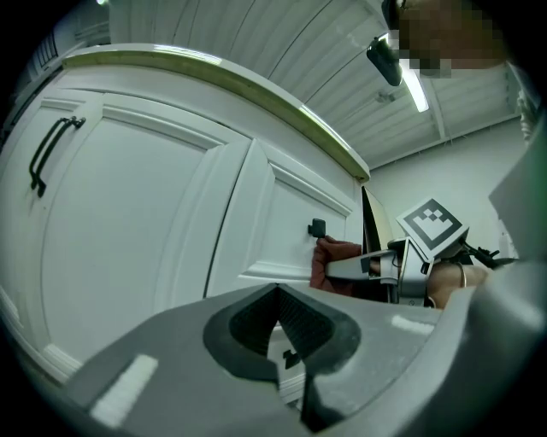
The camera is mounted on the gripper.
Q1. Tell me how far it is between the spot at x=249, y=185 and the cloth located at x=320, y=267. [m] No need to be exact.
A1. 0.16 m.

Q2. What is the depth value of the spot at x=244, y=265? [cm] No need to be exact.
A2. 15 cm.

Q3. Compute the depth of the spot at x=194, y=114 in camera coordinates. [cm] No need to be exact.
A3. 14 cm.

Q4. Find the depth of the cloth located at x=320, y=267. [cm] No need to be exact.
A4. 19 cm.

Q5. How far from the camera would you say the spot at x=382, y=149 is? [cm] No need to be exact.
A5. 196 cm.

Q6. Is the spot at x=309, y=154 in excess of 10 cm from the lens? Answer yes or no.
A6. Yes.

